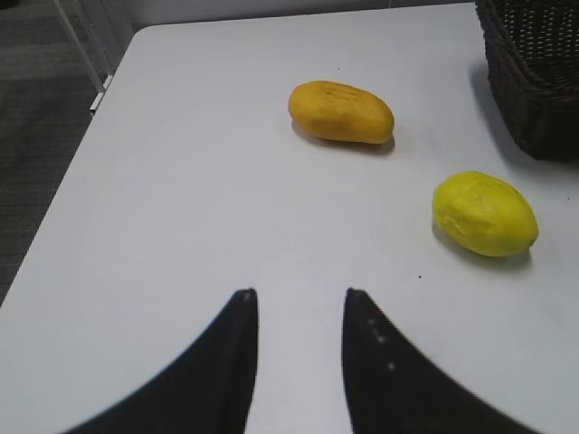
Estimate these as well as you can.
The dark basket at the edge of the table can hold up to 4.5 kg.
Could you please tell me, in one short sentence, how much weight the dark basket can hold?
The dark basket can hold up to 4.5 kg.
Can you measure the yellow lemon-like fruit near 484,214 to the point at 90,323?
They're about 0.313 m apart.
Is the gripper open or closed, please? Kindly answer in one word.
Open
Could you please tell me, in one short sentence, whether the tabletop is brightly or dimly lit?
The tabletop is brightly lit.
Which is the far one, the yellow lemon-like fruit near 484,214 or the yellow-orange mango near 341,112?
The yellow-orange mango is the farther one.
Taking depth into account, what's the distance between the point at 362,113 and the yellow-orange mango near 341,112?
The distance is about 0.020 m.
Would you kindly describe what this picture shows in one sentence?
A robot gripper's dark fingers reach over a white table holding an orange-yellow fruit-like object, a bright yellow one and part of a dark basket.
